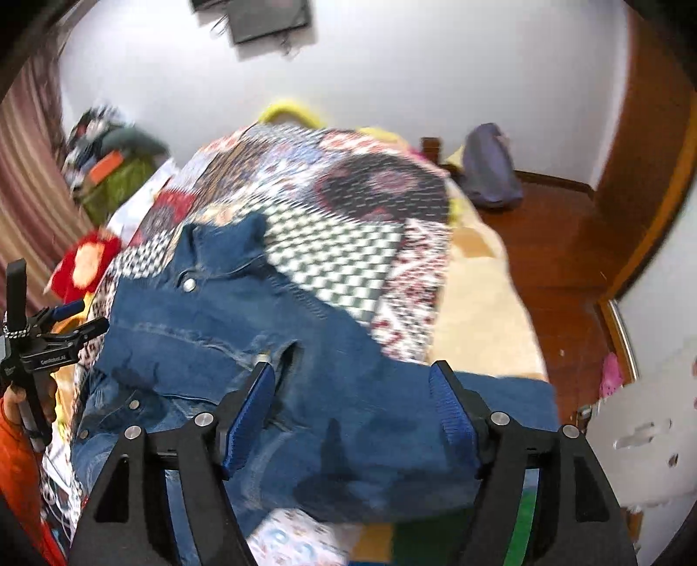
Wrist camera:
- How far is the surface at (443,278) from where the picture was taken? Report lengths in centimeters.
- 32.5 cm.
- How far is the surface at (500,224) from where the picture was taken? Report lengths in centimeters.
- 118.0 cm.
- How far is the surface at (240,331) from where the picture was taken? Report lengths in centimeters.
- 31.5 cm.
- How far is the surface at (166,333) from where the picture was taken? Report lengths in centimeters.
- 32.6 cm.
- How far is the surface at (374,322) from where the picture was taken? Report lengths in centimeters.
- 30.9 cm.
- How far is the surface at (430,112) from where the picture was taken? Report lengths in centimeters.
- 117.6 cm.
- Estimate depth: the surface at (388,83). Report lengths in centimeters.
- 105.9 cm.
